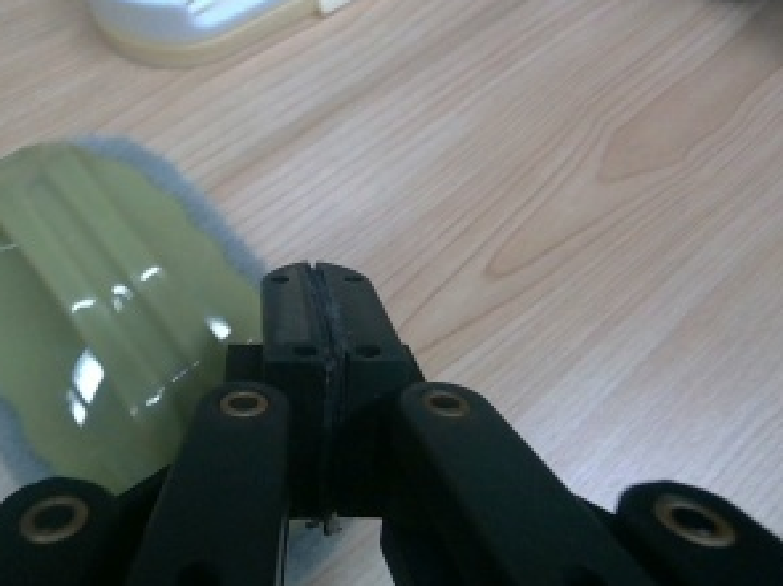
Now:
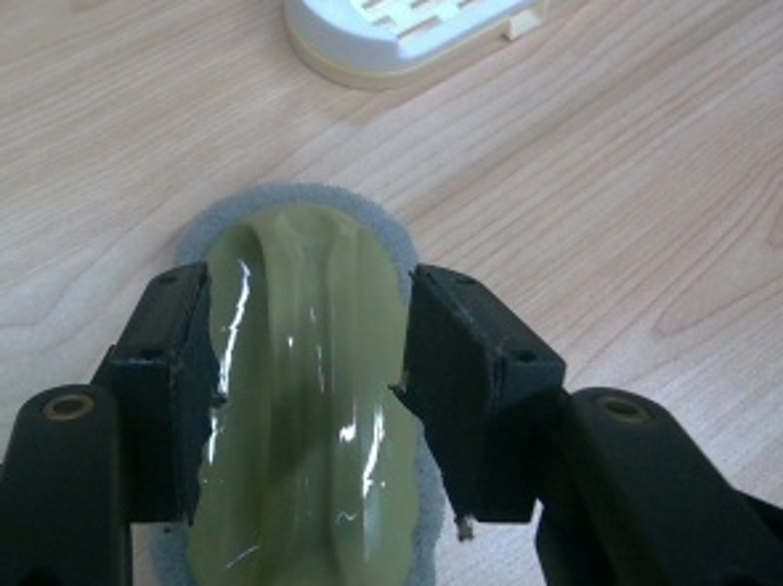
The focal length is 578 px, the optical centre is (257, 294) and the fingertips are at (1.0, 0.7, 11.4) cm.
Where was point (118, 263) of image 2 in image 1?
out of view
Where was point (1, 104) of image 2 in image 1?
out of view
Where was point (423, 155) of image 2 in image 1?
[233, 122]
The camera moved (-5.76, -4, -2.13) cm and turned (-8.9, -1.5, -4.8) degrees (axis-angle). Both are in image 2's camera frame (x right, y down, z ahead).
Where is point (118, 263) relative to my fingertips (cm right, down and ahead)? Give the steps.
Match in image 1: out of view, so can't triangulate
Estimated depth: about 19.7 cm
Right of the camera = (x - centre x) * depth / focal length = (118 - 257) * 19.7 / 578 = -4.7 cm
Down from the camera = (y - centre y) * depth / focal length = (263 - 294) * 19.7 / 578 = -1.1 cm
From the fingertips = (right, down, depth) - fingertips = (-4.7, -1.1, 19.7) - (1.0, 0.7, 11.4) = (-5.7, -1.8, 8.3) cm
Between the fingers? no
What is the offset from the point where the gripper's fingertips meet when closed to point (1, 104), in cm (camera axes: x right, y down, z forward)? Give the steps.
Match in image 1: out of view, so can't triangulate
Estimated depth: about 21.5 cm
Right of the camera = (x - centre x) * depth / focal length = (1 - 257) * 21.5 / 578 = -9.5 cm
Down from the camera = (y - centre y) * depth / focal length = (104 - 294) * 21.5 / 578 = -7.1 cm
From the fingertips = (right, down, depth) - fingertips = (-9.5, -7.1, 21.5) - (1.0, 0.7, 11.4) = (-10.5, -7.8, 10.1) cm
Between the fingers? no
